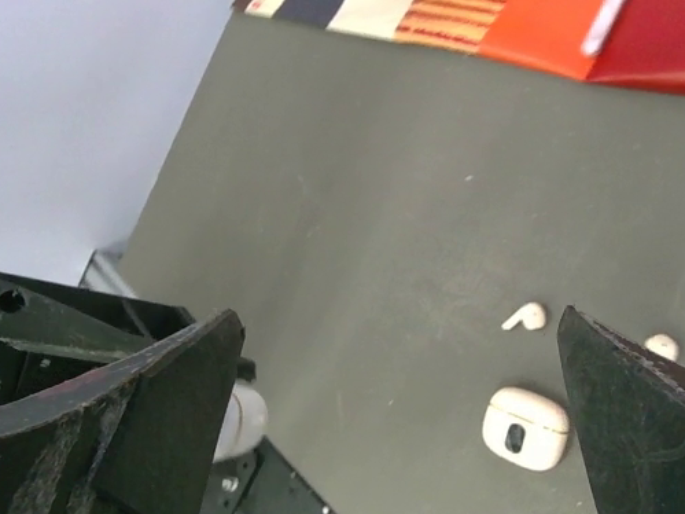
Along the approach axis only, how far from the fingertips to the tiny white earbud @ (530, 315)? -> Measured along the approach axis, the fingertips are short of the tiny white earbud @ (530, 315) by 11.8 centimetres.
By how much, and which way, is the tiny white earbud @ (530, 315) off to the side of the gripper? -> The off-center distance of the tiny white earbud @ (530, 315) from the gripper centerline is 8.3 centimetres right.
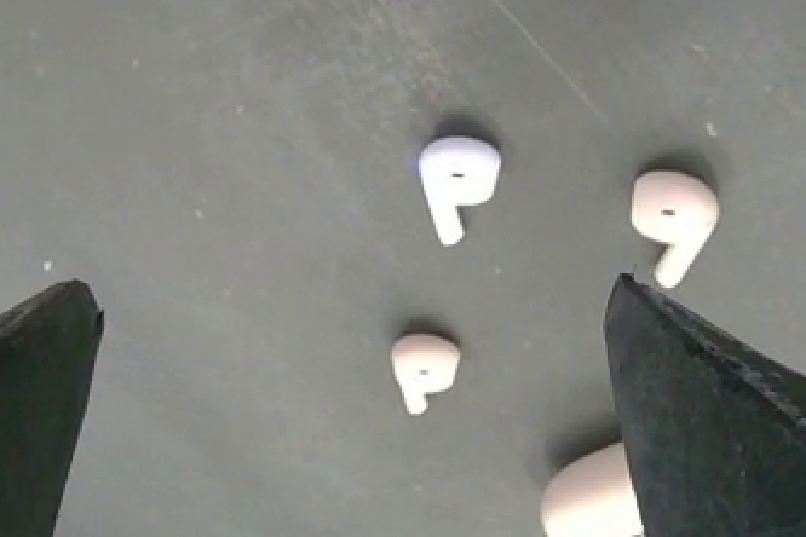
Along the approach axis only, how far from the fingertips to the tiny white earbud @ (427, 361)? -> Measured along the approach axis, the fingertips are short of the tiny white earbud @ (427, 361) by 4.1 centimetres.
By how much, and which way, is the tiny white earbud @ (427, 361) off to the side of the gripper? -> The off-center distance of the tiny white earbud @ (427, 361) from the gripper centerline is 1.7 centimetres right.
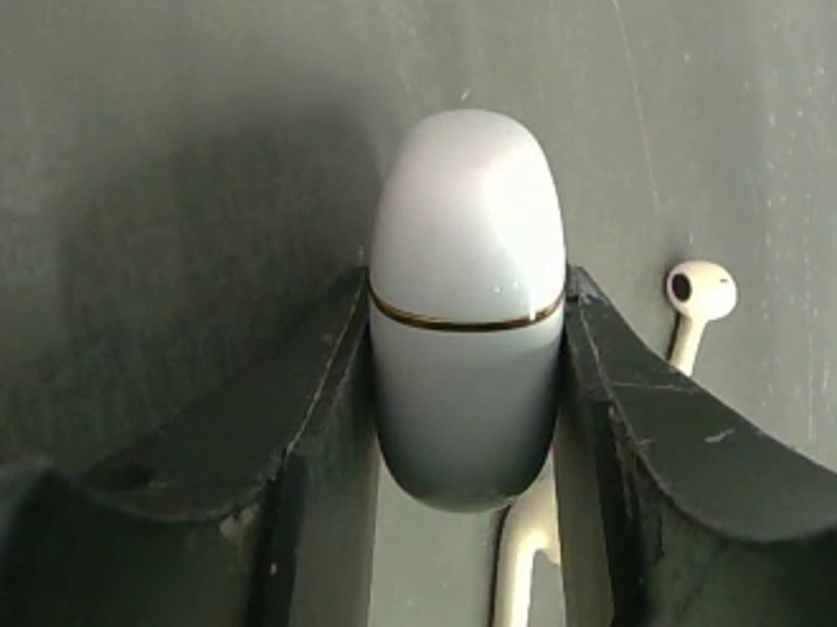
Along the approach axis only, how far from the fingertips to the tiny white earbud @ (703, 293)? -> Measured along the approach axis, the fingertips are short of the tiny white earbud @ (703, 293) by 5.3 centimetres.
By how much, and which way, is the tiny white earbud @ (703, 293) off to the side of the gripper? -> The off-center distance of the tiny white earbud @ (703, 293) from the gripper centerline is 5.9 centimetres right.
